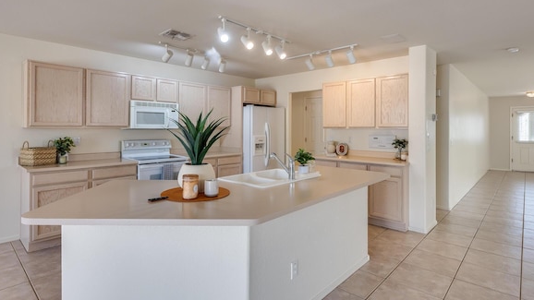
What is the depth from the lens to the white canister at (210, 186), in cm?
183.3
